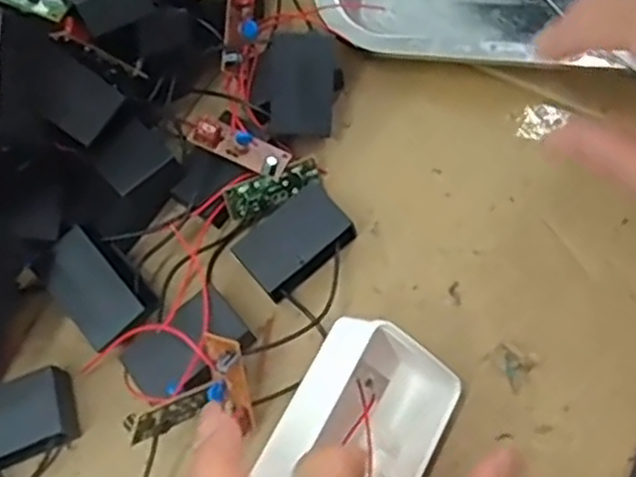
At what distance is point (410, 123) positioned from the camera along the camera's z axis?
0.350 meters

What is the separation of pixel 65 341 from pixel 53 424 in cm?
4.3

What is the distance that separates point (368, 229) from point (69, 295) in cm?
13.1

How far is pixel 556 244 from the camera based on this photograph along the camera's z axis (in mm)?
316

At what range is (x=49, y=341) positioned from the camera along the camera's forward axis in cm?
33.6

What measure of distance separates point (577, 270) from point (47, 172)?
0.808ft

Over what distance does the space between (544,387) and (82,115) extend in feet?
0.736

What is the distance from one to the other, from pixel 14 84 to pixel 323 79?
0.130 m

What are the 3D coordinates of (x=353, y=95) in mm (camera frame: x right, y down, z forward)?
(18, -72, 360)

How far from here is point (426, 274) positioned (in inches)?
12.53

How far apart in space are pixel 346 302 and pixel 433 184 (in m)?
0.069

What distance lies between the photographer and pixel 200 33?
341 mm

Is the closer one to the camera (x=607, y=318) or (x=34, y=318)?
(x=607, y=318)

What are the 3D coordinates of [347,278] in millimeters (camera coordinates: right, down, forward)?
(14, 17, 325)

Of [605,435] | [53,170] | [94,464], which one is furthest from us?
[53,170]

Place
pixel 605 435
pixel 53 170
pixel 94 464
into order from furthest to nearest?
pixel 53 170 → pixel 94 464 → pixel 605 435

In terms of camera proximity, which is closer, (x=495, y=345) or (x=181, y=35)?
(x=495, y=345)

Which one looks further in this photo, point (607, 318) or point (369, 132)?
point (369, 132)

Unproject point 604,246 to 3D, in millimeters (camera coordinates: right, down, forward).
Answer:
(126, 3, 310)

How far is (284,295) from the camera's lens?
0.320 meters

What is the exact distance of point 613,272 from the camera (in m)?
0.306

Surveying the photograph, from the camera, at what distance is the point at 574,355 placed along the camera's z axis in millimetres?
298

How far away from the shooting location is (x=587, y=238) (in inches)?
12.33
